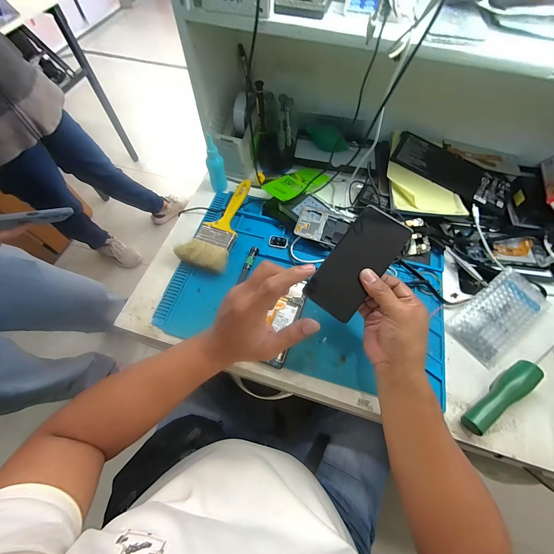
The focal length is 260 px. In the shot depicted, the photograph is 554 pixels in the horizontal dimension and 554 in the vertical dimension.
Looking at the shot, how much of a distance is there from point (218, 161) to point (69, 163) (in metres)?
0.747

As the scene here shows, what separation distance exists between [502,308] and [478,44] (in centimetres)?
38.6

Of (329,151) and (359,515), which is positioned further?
(329,151)

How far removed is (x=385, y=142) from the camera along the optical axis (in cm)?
59.5

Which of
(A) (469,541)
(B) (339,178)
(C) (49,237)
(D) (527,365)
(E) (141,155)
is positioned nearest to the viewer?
(A) (469,541)

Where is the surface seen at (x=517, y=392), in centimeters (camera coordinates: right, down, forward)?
(34.6, 16.5, 36.7)

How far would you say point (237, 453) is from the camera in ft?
1.232

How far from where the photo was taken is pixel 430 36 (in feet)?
1.032

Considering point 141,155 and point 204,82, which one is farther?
point 141,155

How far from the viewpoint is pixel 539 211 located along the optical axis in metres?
0.485

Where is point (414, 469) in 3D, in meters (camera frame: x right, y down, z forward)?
(0.158, 0.222, 0.294)

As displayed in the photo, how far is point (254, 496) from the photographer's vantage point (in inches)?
12.35

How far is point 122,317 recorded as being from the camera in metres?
0.435

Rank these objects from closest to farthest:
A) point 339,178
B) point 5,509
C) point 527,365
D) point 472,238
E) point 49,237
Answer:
point 5,509, point 527,365, point 472,238, point 339,178, point 49,237

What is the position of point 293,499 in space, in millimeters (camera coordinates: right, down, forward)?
(20, 273, 313)

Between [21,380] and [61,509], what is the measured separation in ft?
1.604

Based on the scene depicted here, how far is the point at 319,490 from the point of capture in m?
0.364

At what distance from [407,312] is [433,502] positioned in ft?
0.676

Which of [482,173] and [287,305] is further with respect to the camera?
[482,173]

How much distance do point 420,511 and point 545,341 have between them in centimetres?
35.8

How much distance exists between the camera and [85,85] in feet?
3.957

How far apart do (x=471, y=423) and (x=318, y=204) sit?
0.427m

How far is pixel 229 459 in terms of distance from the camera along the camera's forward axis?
359 mm
